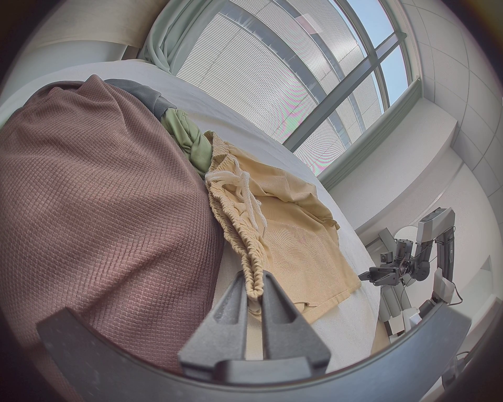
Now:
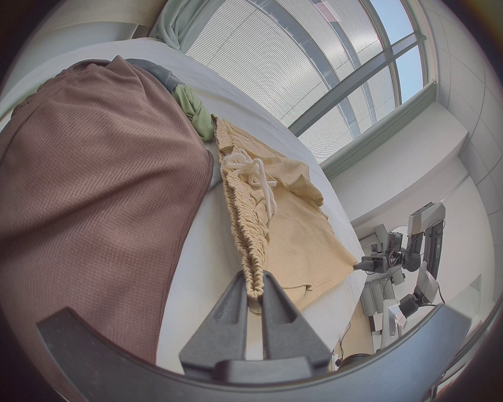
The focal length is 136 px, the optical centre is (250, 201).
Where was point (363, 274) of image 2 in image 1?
[376, 288]
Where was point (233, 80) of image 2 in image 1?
[224, 102]
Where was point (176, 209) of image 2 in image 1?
[189, 301]
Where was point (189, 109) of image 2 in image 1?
[185, 139]
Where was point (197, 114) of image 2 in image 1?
[197, 144]
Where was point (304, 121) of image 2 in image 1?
[297, 137]
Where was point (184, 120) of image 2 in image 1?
[177, 155]
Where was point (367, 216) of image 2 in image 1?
[369, 222]
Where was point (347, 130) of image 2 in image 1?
[339, 140]
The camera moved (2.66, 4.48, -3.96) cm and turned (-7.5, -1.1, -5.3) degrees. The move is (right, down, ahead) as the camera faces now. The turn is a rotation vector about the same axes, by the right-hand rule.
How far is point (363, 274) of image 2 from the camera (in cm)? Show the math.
Match in image 1: (376, 288)
Lens distortion: too large to triangulate
Depth: about 59.6 cm
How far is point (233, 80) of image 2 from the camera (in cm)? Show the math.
Match in image 1: (224, 102)
Lens distortion: too large to triangulate
Depth: about 90.5 cm
